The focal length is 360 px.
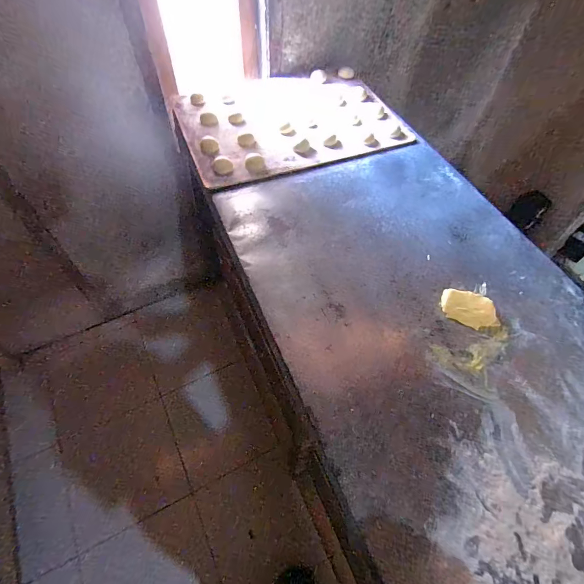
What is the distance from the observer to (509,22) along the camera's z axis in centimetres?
145.7

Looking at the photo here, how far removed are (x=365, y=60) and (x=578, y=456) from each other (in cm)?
130.7

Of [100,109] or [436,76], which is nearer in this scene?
[100,109]

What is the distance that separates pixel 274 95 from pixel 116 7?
1.477ft

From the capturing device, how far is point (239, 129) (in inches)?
39.02

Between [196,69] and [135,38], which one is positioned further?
[196,69]

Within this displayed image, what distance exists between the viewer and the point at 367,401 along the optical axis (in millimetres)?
594

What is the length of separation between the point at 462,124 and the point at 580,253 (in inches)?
35.26

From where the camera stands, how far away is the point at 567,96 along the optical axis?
4.861 ft

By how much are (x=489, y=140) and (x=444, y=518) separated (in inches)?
70.16

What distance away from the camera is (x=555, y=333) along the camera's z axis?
0.67 metres

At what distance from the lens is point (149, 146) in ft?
3.54

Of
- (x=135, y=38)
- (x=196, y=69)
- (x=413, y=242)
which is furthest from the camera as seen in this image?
(x=196, y=69)

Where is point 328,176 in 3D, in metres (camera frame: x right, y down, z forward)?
(0.094, -0.296, 0.911)

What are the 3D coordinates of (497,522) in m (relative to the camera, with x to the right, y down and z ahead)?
(0.298, 0.335, 0.518)

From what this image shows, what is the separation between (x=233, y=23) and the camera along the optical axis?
111.0 centimetres

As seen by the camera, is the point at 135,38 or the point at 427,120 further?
the point at 427,120

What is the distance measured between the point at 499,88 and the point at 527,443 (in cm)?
166.5

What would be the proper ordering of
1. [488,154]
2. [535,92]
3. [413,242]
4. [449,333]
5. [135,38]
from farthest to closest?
[488,154] → [535,92] → [135,38] → [413,242] → [449,333]

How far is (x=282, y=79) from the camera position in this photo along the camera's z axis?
3.837 feet

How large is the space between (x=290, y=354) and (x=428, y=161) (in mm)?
671

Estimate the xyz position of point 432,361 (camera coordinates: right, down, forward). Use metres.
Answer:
(0.252, 0.124, 0.636)

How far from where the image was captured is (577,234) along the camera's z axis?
1756 millimetres
